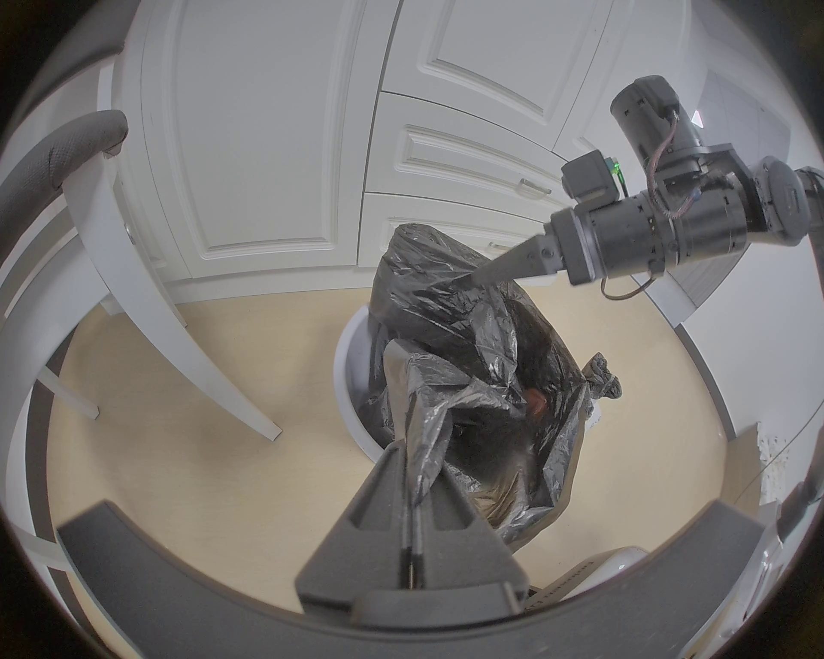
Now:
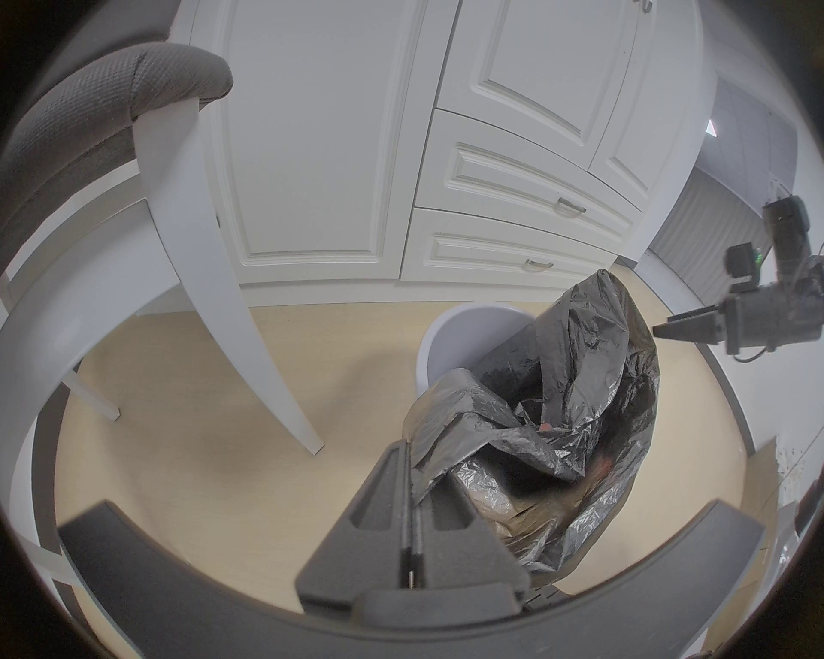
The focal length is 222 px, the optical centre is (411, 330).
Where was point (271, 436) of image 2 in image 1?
[234, 424]
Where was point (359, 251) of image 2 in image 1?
[314, 239]
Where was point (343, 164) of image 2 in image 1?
[290, 154]
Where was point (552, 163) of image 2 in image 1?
[511, 143]
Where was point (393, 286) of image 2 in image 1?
[351, 272]
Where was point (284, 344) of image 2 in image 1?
[246, 335]
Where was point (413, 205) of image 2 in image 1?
[364, 190]
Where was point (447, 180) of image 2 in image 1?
[398, 163]
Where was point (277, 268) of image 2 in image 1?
[234, 260]
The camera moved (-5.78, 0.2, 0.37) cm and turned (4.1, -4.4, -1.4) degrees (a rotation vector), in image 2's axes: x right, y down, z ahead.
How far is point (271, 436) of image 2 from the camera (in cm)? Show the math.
Same point in image 1: (234, 424)
Lens distortion: too large to triangulate
Estimated depth ≈ 32.7 cm
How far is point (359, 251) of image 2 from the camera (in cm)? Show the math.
Same point in image 1: (314, 239)
Lens distortion: too large to triangulate
Estimated depth ≈ 45.0 cm
